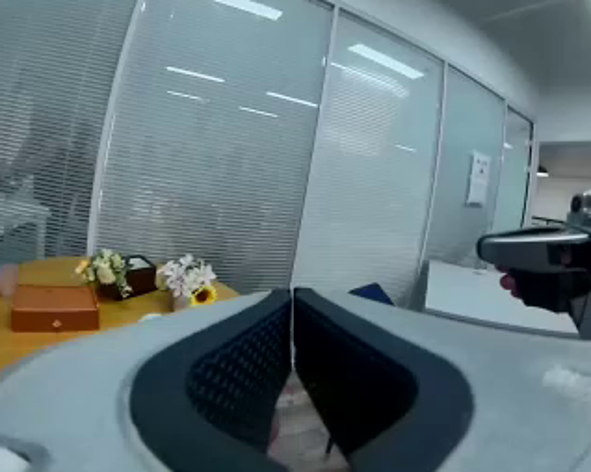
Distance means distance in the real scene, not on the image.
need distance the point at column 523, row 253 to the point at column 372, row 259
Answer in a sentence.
In the real scene, the point at column 523, row 253 and the point at column 372, row 259 are separated by 1.817 meters, point to point.
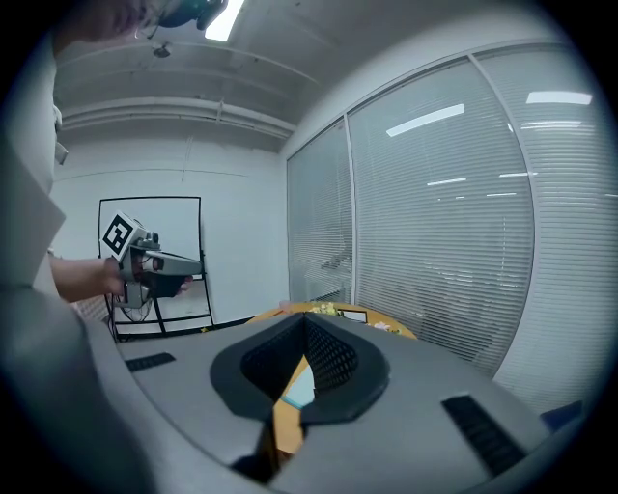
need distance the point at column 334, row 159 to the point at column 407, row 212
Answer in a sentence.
In the real scene, the point at column 334, row 159 and the point at column 407, row 212 are separated by 0.849 meters, point to point.
